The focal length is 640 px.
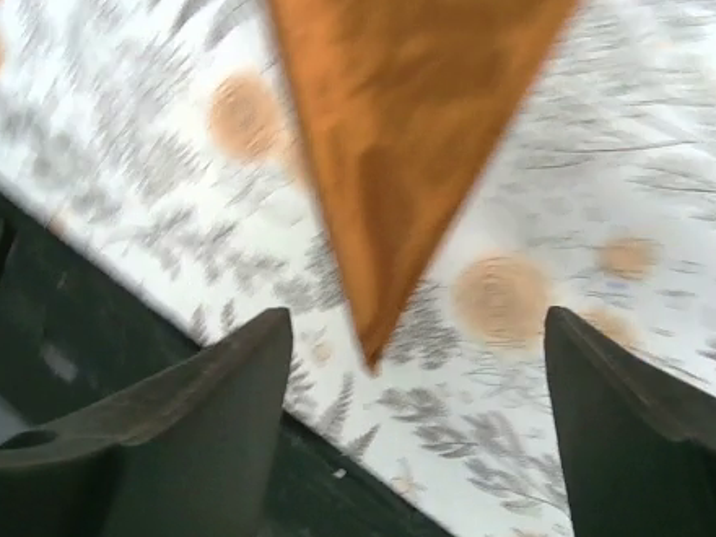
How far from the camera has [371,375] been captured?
0.30 metres

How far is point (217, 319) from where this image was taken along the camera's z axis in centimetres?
33.4

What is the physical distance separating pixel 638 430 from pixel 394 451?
230 mm

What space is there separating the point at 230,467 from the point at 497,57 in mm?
195

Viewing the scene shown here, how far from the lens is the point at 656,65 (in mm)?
223

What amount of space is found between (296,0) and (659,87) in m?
0.16

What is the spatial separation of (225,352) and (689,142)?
0.626ft

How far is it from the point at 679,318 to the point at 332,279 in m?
0.15

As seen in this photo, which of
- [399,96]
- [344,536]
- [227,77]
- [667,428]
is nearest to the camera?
[667,428]

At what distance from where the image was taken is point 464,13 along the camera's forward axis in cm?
24.8

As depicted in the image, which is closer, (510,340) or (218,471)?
(218,471)

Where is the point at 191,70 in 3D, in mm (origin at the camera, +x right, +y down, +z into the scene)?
(-80, -96, 313)

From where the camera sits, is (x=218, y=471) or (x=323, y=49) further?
(x=323, y=49)

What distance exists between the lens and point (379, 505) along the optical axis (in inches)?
12.37

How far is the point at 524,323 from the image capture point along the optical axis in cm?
26.4

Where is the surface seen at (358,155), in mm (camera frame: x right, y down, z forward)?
(1, -49, 276)

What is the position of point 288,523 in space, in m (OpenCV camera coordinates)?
(-0.035, 0.131, 0.340)

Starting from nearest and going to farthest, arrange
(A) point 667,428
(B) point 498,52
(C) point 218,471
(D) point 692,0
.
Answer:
(A) point 667,428, (C) point 218,471, (D) point 692,0, (B) point 498,52

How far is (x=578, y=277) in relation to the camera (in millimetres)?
251

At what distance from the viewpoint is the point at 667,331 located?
0.24 m

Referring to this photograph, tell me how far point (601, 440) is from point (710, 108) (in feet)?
0.56

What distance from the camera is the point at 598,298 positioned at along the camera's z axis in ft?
0.82

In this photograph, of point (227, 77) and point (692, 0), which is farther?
point (227, 77)
